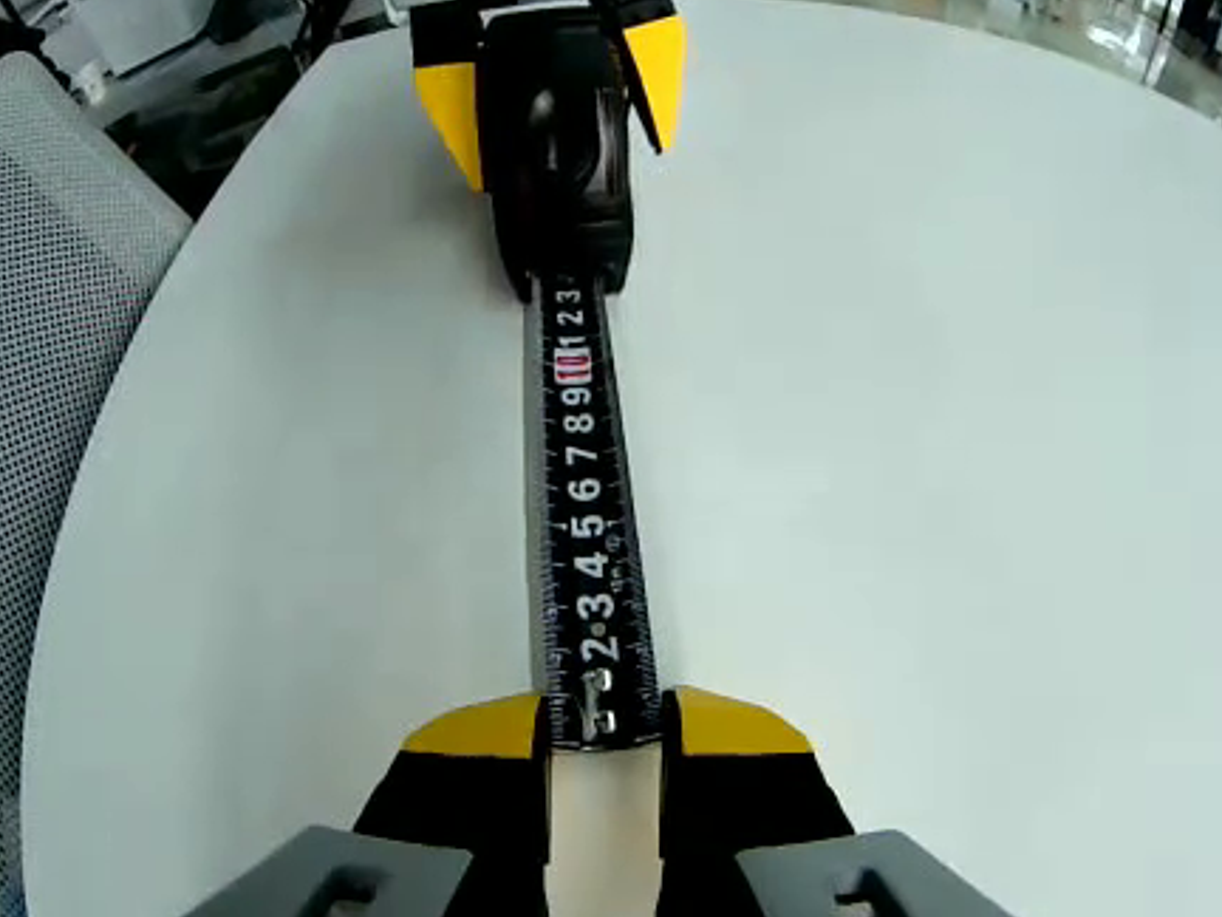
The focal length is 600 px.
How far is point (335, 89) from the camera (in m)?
0.35
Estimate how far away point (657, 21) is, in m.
0.17
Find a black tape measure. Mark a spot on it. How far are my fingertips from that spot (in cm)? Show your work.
Where the fingertips would meet: pixel (626, 670), depth ≈ 12.5 cm
Black tape measure: pixel (592, 584), depth ≈ 12.6 cm
Forward = object depth − fingertip depth = 12.6 − 12.5 = 0.1 cm
Right of the fingertips ≈ -0.8 cm
Down from the fingertips ≈ -2.1 cm
Straight-line distance = √(forward² + right² + down²) = √(0.1² + (-0.8)² + (-2.1)²) = 2.2 cm
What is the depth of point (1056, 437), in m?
0.16
